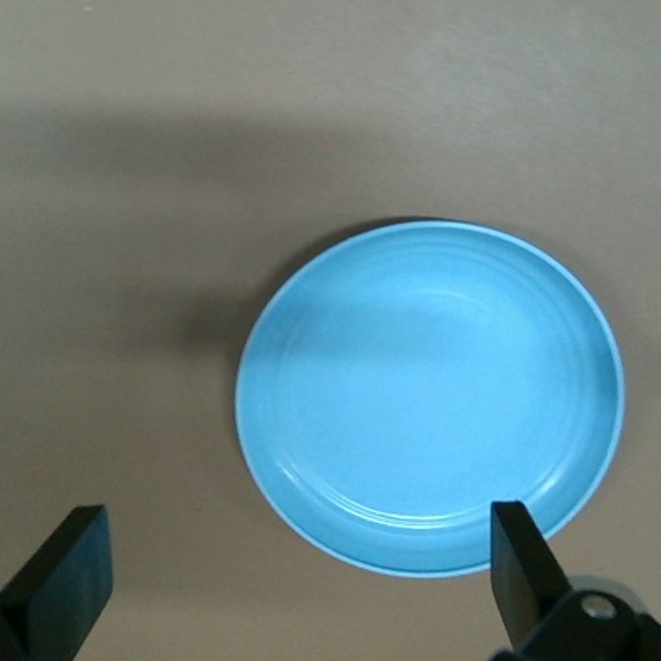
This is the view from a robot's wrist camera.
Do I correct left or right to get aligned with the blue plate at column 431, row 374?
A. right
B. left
A

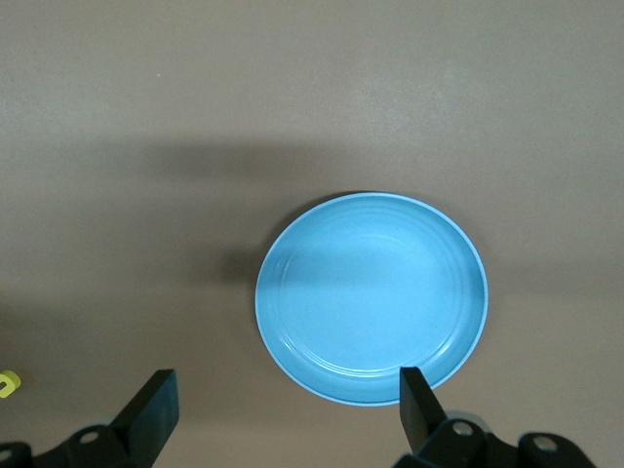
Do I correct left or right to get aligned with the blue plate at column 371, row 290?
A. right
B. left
A

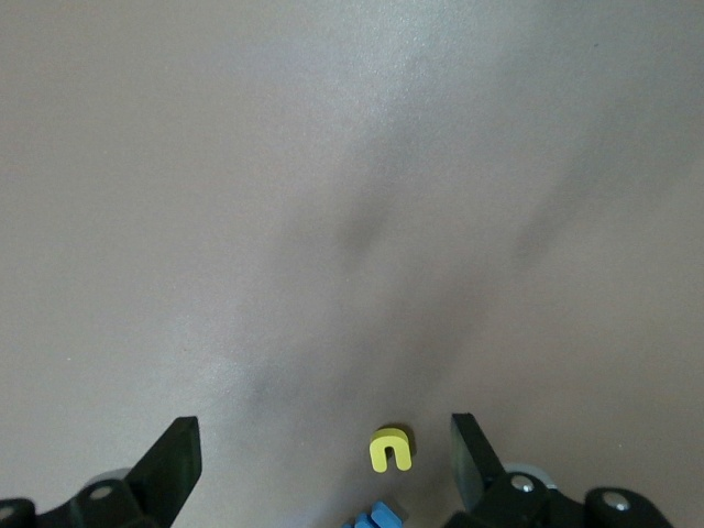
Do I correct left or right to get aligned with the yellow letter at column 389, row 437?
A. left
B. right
B

